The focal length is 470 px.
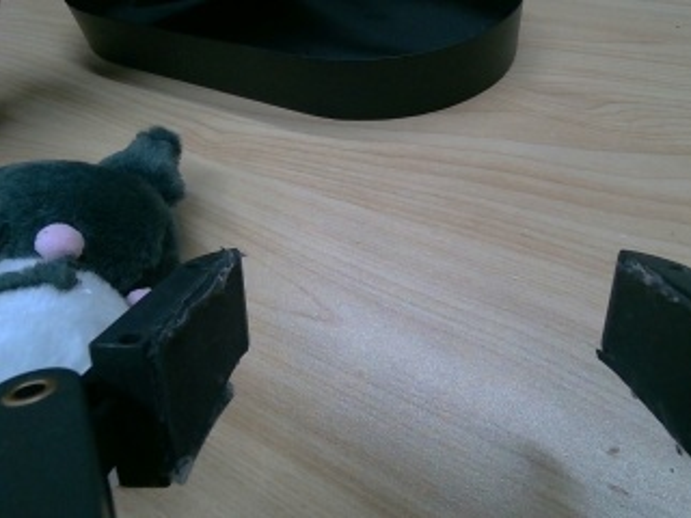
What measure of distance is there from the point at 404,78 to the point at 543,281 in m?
0.109

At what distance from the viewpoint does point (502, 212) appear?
6.67 inches

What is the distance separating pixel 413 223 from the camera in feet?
0.566

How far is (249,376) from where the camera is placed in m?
0.141

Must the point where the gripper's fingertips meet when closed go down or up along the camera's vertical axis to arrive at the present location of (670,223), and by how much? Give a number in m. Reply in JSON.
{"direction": "up", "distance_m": 0.019}

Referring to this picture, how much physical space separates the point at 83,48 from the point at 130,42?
6.4 cm

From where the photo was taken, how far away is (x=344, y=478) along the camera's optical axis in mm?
119

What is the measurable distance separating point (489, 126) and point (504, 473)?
147mm

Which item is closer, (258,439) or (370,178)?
(258,439)

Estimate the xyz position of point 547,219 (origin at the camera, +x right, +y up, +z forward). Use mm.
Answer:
(73, 15, 165)

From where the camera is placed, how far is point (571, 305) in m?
0.141

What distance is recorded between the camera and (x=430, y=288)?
0.500 ft

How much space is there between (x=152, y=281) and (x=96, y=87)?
0.611ft

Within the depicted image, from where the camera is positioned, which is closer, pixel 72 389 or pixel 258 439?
pixel 72 389

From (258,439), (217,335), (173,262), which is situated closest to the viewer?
(217,335)

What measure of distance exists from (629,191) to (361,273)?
0.106 meters

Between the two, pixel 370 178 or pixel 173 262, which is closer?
pixel 173 262

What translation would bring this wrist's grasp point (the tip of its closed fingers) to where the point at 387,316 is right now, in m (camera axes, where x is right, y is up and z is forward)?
(-0.005, -0.012, 0.037)

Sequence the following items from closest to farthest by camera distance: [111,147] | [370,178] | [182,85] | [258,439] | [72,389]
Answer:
[72,389]
[258,439]
[370,178]
[111,147]
[182,85]

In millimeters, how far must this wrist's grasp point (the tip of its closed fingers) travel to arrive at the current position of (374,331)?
39

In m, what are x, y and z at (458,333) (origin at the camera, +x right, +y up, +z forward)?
(0.035, -0.023, 0.140)

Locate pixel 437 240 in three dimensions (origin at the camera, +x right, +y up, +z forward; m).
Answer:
(0.033, 0.007, 0.165)

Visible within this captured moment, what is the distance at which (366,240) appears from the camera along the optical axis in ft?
0.557

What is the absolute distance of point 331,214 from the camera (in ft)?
0.594

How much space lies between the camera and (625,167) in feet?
0.578

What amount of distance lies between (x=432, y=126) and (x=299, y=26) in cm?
13.7

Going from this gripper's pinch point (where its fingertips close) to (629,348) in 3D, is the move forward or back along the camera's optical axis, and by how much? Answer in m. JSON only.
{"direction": "back", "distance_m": 0.028}
